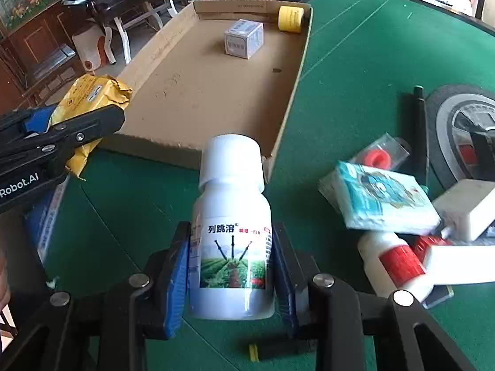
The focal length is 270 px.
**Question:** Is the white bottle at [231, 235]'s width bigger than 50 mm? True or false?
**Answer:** False

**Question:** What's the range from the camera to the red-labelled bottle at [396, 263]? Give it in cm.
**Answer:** 12.9 cm

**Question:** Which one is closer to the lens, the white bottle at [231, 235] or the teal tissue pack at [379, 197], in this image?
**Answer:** The white bottle

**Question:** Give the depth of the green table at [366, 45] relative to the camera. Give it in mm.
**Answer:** 344 mm

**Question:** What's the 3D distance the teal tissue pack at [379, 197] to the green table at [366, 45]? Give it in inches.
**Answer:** 11.5 in

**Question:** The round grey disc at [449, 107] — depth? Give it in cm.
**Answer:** 24.2 cm

